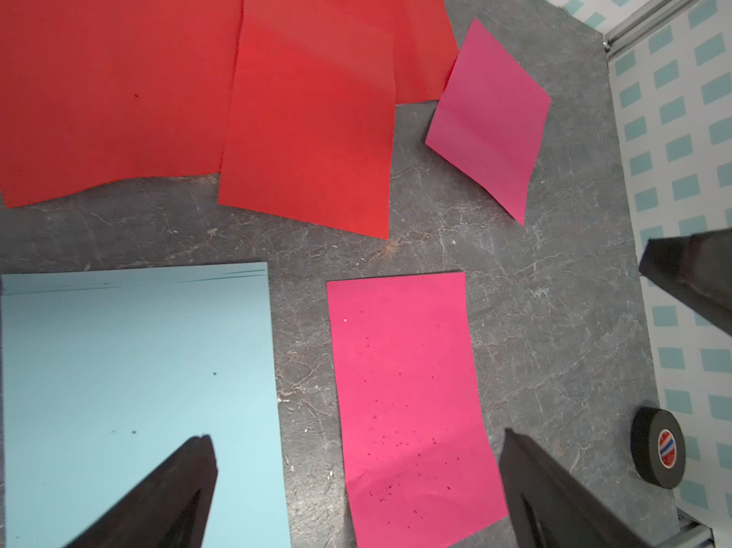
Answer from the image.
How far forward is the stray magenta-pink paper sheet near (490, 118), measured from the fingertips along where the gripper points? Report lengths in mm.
353 mm
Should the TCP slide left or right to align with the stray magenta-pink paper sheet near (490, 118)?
right
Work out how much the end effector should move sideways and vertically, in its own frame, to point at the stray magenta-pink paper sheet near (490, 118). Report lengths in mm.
right 163 mm, then up 75 mm
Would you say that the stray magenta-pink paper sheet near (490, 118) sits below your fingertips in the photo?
no
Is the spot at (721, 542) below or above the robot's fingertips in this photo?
below
